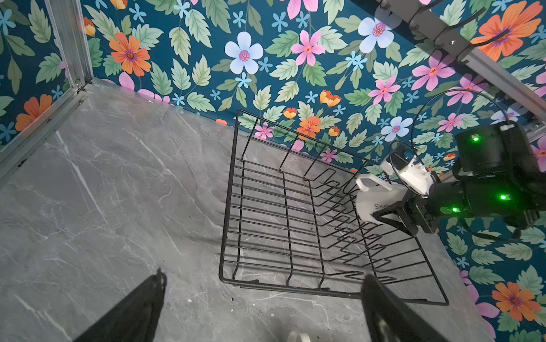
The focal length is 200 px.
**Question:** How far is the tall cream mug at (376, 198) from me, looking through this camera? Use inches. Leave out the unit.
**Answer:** 17.8

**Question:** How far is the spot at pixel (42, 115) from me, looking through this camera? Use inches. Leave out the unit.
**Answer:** 15.9

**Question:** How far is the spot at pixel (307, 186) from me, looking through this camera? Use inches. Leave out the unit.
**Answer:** 22.9

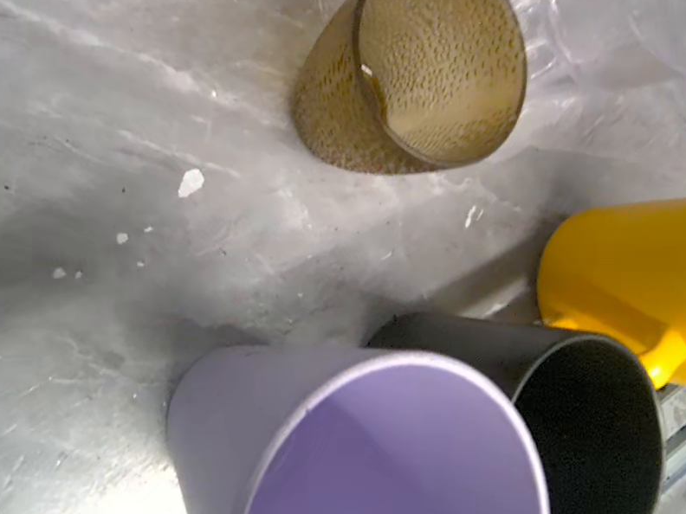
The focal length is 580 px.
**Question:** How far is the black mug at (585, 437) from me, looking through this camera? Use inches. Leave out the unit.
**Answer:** 9.8

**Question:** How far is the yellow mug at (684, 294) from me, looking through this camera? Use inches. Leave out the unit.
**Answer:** 9.9

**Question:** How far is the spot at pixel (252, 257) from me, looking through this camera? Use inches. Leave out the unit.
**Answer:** 10.0

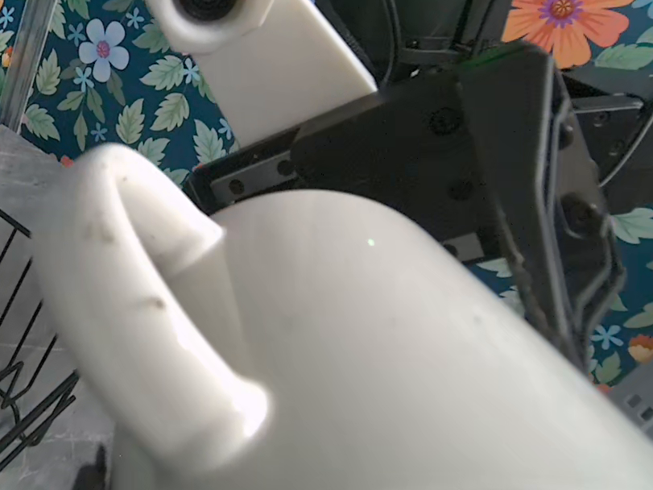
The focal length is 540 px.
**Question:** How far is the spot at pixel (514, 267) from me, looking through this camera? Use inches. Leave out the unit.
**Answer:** 5.1

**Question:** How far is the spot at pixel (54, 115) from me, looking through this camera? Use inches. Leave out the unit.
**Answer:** 31.2

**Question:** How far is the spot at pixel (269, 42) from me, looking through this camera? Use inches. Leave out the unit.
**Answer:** 6.7

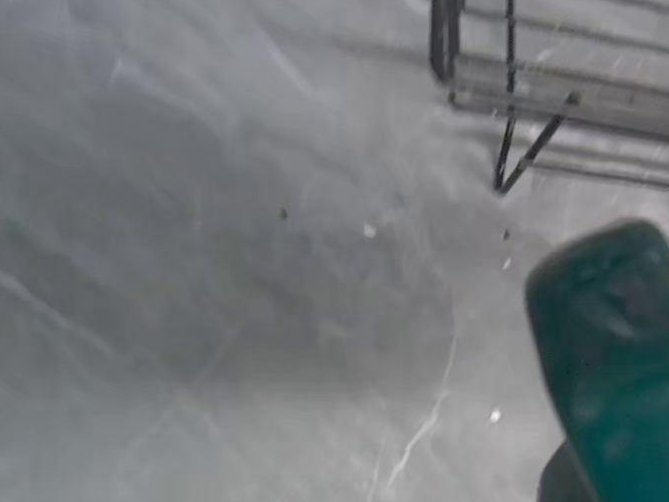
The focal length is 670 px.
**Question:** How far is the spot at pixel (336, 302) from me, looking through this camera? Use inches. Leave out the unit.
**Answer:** 13.0

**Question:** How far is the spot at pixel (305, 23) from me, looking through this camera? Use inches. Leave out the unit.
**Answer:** 14.7

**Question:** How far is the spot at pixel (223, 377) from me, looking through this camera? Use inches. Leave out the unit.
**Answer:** 12.5

